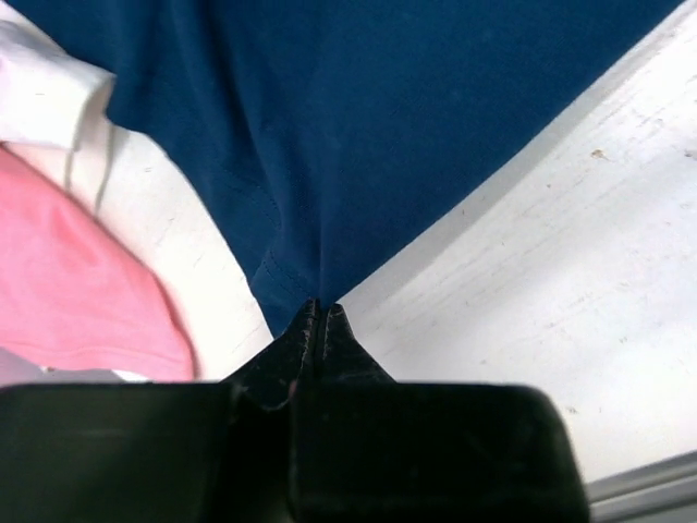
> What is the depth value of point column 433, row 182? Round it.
It's about 16 centimeters away.
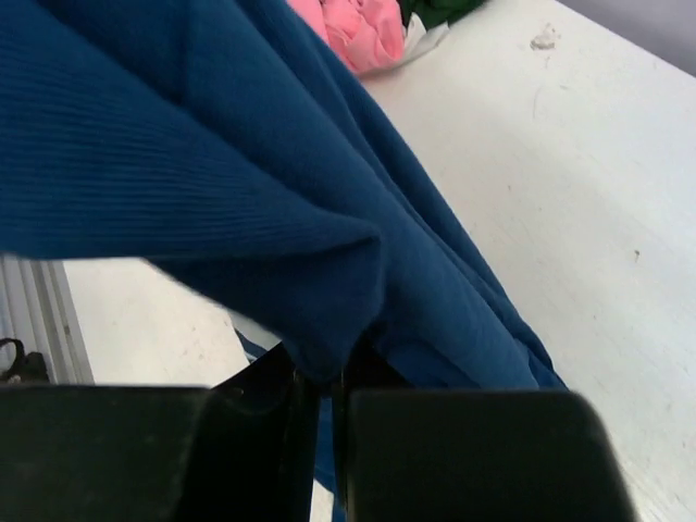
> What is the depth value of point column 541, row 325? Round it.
It's about 37 centimeters away.
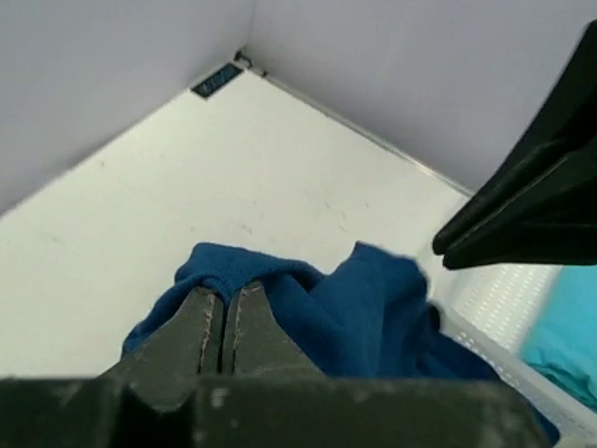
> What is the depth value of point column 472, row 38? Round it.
It's about 78 centimeters away.
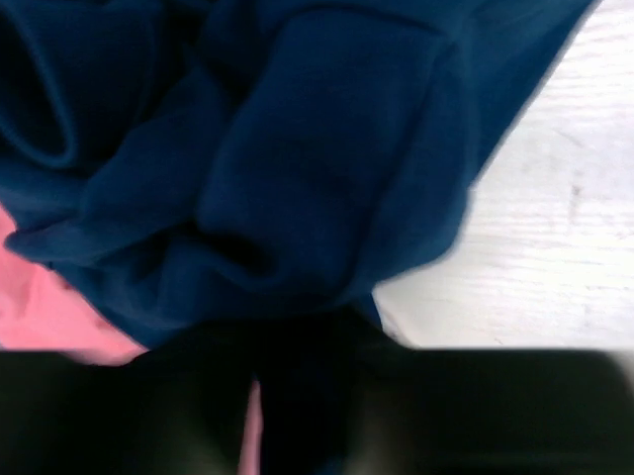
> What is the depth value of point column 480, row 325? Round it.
It's about 16 centimeters away.
